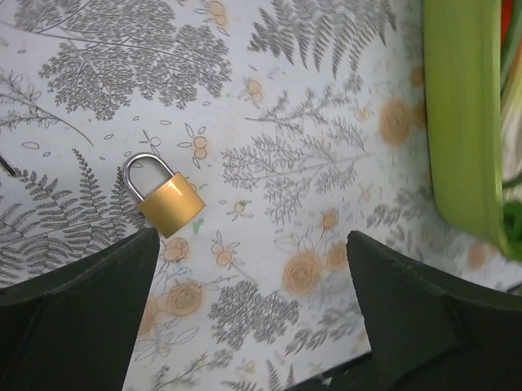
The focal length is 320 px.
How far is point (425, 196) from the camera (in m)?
0.342
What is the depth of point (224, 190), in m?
0.245
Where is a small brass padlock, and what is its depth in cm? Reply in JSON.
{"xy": [171, 207], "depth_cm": 21.6}
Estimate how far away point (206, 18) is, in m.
0.224
